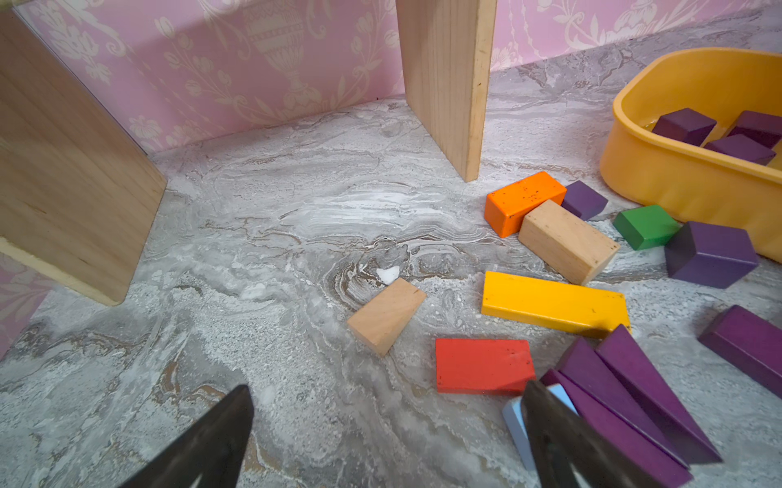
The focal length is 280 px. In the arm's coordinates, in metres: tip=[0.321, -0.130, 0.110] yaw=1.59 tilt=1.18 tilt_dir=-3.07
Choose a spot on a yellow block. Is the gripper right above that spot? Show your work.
Yellow block: at (566, 307)
Where the gripper would land: (409, 436)
Offset right in the picture ≈ 0.113 m
Offset up in the picture ≈ 0.065 m
Picture right, in the arm's axes = (cos(yaw), sin(yaw)) = (cos(1.59), sin(1.59)) = (-0.019, 1.000)
Picture up, in the arm's axes = (-sin(yaw), cos(yaw)) = (-1.000, -0.019)
Move = offset right * picture right + offset up * picture up = 0.113 * (-0.019, 1.000) + 0.065 * (-1.000, -0.019) = (-0.067, 0.112) m
Target = tip + move = (0.321, -0.130) + (-0.067, 0.112) = (0.254, -0.018) m
Distance to move = sqrt((-0.067)^2 + 0.112^2) = 0.131 m
Lined up (within 0.02 m)? 0.131 >= 0.02, so no
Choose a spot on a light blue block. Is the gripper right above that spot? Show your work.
Light blue block: at (511, 412)
Where the gripper would land: (409, 436)
Offset right in the picture ≈ 0.059 m
Offset up in the picture ≈ 0.006 m
Picture right, in the arm's axes = (cos(yaw), sin(yaw)) = (cos(1.59), sin(1.59)) = (-0.019, 1.000)
Picture up, in the arm's axes = (-sin(yaw), cos(yaw)) = (-1.000, -0.019)
Move = offset right * picture right + offset up * picture up = 0.059 * (-0.019, 1.000) + 0.006 * (-1.000, -0.019) = (-0.007, 0.059) m
Target = tip + move = (0.321, -0.130) + (-0.007, 0.059) = (0.314, -0.071) m
Distance to move = sqrt((-0.007)^2 + 0.059^2) = 0.059 m
Lined up (within 0.02 m)? 0.059 >= 0.02, so no
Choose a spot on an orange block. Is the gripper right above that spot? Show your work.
Orange block: at (514, 200)
Where the gripper would land: (409, 436)
Offset right in the picture ≈ 0.101 m
Offset up in the picture ≈ 0.151 m
Picture right, in the arm's axes = (cos(yaw), sin(yaw)) = (cos(1.59), sin(1.59)) = (-0.019, 1.000)
Picture up, in the arm's axes = (-sin(yaw), cos(yaw)) = (-1.000, -0.019)
Move = offset right * picture right + offset up * picture up = 0.101 * (-0.019, 1.000) + 0.151 * (-1.000, -0.019) = (-0.153, 0.098) m
Target = tip + move = (0.321, -0.130) + (-0.153, 0.098) = (0.168, -0.032) m
Distance to move = sqrt((-0.153)^2 + 0.098^2) = 0.182 m
Lined up (within 0.02 m)? 0.182 >= 0.02, so no
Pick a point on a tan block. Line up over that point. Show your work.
Tan block: at (574, 248)
Where the gripper would land: (409, 436)
Offset right in the picture ≈ 0.127 m
Offset up in the picture ≈ 0.100 m
Picture right, in the arm's axes = (cos(yaw), sin(yaw)) = (cos(1.59), sin(1.59)) = (-0.019, 1.000)
Picture up, in the arm's axes = (-sin(yaw), cos(yaw)) = (-1.000, -0.019)
Move = offset right * picture right + offset up * picture up = 0.127 * (-0.019, 1.000) + 0.100 * (-1.000, -0.019) = (-0.102, 0.125) m
Target = tip + move = (0.321, -0.130) + (-0.102, 0.125) = (0.219, -0.005) m
Distance to move = sqrt((-0.102)^2 + 0.125^2) = 0.161 m
Lined up already (within 0.02 m)? 0.161 >= 0.02, so no
